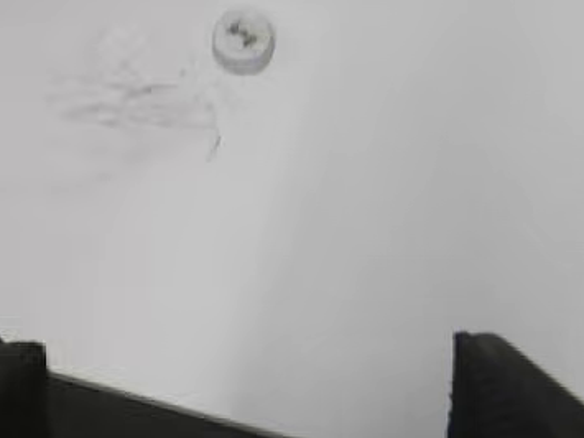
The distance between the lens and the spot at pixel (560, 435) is 9.0 centimeters.
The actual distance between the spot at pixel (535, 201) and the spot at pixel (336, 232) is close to 9.6 centimeters.
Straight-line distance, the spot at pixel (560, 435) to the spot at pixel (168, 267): 28.8 centimeters.
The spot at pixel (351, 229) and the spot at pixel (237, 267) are 5.6 centimeters apart.
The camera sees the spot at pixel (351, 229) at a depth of 37.6 centimeters.
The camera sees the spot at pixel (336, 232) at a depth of 37.6 centimeters.
